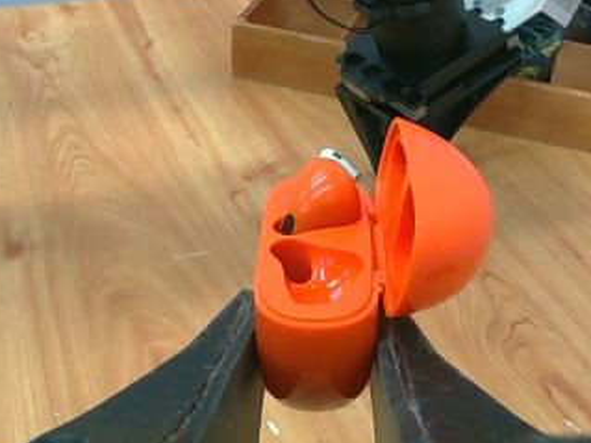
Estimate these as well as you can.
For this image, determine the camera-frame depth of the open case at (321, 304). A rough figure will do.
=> 11 centimeters
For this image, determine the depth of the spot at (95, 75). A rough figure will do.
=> 60 centimeters
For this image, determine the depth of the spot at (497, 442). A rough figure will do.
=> 8 centimeters
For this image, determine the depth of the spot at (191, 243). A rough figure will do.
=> 45 centimeters
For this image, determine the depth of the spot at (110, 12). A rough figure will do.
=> 69 centimeters
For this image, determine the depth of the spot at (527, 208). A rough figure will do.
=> 49 centimeters
